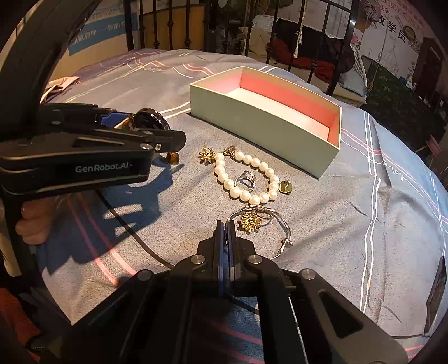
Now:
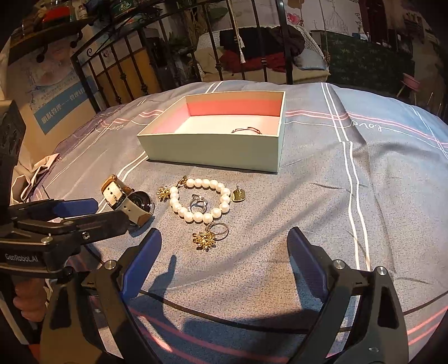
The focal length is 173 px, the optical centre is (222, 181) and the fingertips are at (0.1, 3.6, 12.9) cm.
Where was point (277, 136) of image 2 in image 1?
[338, 148]
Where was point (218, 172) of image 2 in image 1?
[266, 155]
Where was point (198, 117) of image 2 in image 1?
[249, 92]
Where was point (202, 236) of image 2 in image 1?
[247, 217]
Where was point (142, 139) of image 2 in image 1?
[193, 89]
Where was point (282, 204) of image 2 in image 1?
[323, 211]
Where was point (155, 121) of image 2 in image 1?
[210, 78]
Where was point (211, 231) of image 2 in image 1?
[255, 214]
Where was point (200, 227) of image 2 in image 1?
[244, 207]
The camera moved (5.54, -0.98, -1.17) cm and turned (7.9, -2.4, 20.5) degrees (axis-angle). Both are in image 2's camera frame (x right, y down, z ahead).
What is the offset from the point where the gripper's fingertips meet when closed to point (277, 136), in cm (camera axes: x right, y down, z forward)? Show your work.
In image 1: (338, 148)
Lens distortion: too large to triangulate
Estimated depth: about 15.6 cm
Right of the camera: about 5.2 cm
Down from the camera: about -4.3 cm
Offset = (right, down, depth) - fingertips = (5.2, -4.3, 15.6) - (0.1, 3.6, 12.9) = (5.1, -7.9, 2.7) cm
Between the fingers? no
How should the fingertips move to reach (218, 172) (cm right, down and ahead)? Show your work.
In image 1: (266, 155)
Lens distortion: small
Corrected for the turn = (266, 155) rotated by (-7.9, 2.4, -20.5) degrees = (265, 164)
Shift in x = 265 - 218 = 47 px
Pixels from centre = 265 - 222 = 43 px
Depth = (focal length * move right - pixels from centre * move ahead) / shift = (173 * 5.54 - 43 * (-1.17)) / 47 = (958.42 - (-50.31)) / 47 = 1008.73 / 47 = 21.5 cm
Right of the camera = (x - centre x) * depth / focal length = (218 - 222) * 21.5 / 173 = -0.5 cm
Down from the camera = (y - centre y) * depth / focal length = (172 - 181) * 21.5 / 173 = -1.1 cm
Offset = (right, down, depth) - fingertips = (-0.5, -1.1, 21.5) - (0.1, 3.6, 12.9) = (-0.6, -4.7, 8.6) cm
Between the fingers? no
